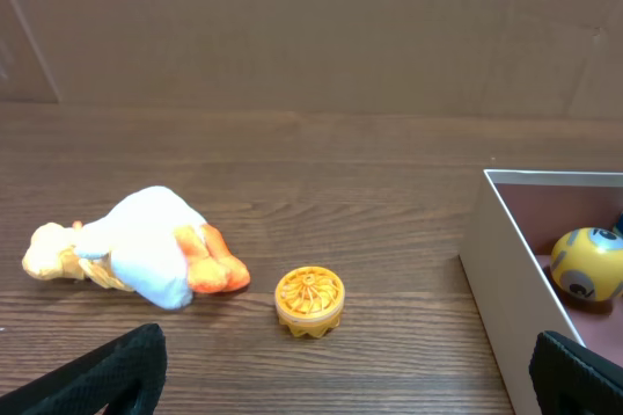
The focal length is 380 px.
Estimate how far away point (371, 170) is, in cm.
46.3
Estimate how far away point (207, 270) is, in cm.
26.0
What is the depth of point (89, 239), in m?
0.252
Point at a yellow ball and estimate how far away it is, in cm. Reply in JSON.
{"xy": [593, 260], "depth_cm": 27.7}
